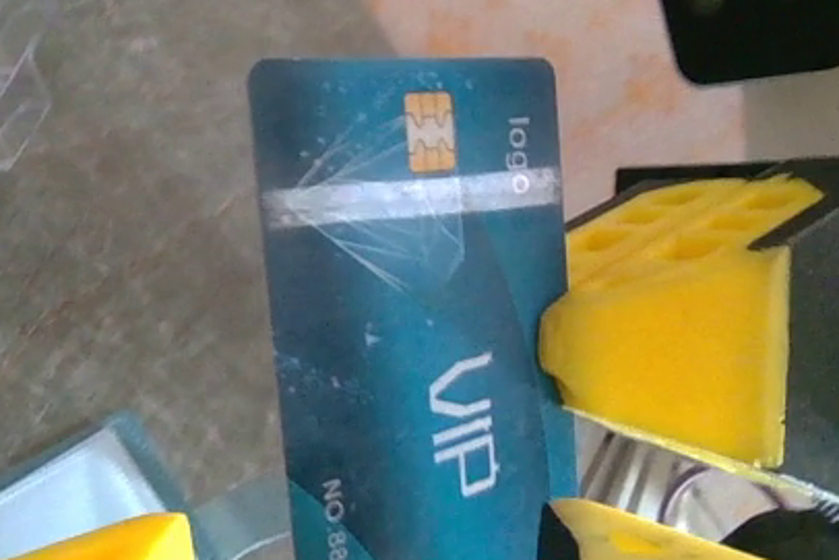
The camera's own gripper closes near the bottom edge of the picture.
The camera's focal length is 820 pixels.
Seen from the wrist camera, the credit card at (406, 172) sits off the gripper axis vertically, at 3 centimetres up.
Along the gripper's pointing direction, the credit card at (406, 172) lies ahead of the fingertips by 3 centimetres.
